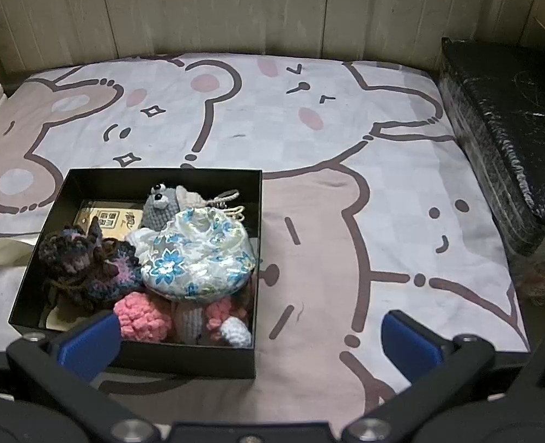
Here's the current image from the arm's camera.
Of the spot at pixel (198, 404) and the spot at pixel (420, 191), the one nearer the lens is the spot at pixel (198, 404).
The distance between the camera and the spot at pixel (163, 263) comes out to thirty centimetres.
The estimated distance from the spot at pixel (509, 169) to the spot at pixel (163, 263) is thirty-seven centimetres.
Checking the spot at pixel (280, 283) against the spot at pixel (242, 304), the one with less depth is the spot at pixel (242, 304).
Seen from the camera, the spot at pixel (407, 152) lies at a depth of forty-nine centimetres.
Measured point to point, the spot at pixel (280, 283) and the spot at pixel (407, 152) are twenty-five centimetres apart.
The depth of the spot at pixel (509, 169) is thirty-nine centimetres.
